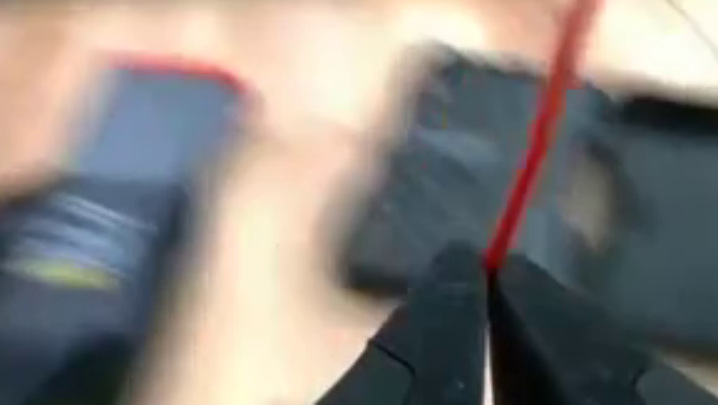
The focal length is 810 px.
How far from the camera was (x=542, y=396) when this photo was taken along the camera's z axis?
7.7 centimetres

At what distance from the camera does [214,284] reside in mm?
321

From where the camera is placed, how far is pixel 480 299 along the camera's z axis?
0.286ft

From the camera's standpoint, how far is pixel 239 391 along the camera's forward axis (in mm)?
283

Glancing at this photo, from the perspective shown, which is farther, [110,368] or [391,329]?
[110,368]

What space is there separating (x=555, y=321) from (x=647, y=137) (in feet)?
1.070

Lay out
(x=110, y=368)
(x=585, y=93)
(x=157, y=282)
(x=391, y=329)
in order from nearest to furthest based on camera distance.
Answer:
1. (x=391, y=329)
2. (x=110, y=368)
3. (x=157, y=282)
4. (x=585, y=93)

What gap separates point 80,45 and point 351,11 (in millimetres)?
156

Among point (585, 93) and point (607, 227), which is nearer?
point (607, 227)

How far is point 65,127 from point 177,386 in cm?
16.9

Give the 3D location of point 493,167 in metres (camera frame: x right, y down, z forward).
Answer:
(0.058, -0.015, 0.342)

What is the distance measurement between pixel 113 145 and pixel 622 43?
11.28 inches

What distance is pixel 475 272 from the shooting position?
96 mm

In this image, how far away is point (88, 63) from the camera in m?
0.442

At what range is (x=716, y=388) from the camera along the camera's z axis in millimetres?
279

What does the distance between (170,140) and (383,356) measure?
0.301 metres

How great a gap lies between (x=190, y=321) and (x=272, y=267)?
0.039 metres

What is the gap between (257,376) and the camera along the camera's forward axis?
0.944 ft

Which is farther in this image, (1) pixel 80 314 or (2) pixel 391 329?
(1) pixel 80 314

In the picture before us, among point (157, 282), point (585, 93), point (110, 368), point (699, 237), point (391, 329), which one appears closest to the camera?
point (391, 329)

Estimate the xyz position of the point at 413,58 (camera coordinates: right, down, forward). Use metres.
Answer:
(0.031, -0.080, 0.442)

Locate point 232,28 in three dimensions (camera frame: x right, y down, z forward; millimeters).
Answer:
(-73, -101, 469)

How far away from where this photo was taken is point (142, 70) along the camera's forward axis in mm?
389
